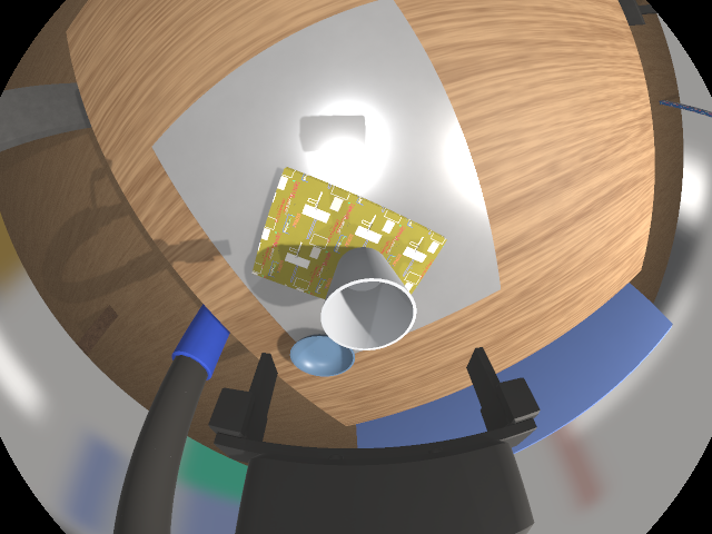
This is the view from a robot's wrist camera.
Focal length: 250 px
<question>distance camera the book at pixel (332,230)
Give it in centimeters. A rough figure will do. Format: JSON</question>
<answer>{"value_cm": 26}</answer>
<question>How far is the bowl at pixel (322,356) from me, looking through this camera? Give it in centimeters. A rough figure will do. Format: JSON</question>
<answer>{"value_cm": 37}</answer>
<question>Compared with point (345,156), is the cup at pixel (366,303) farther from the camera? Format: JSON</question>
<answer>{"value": true}</answer>
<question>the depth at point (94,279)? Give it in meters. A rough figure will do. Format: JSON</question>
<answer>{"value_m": 1.29}</answer>
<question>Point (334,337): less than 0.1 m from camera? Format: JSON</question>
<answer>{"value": false}</answer>
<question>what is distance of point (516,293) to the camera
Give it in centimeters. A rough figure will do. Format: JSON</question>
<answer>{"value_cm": 34}</answer>
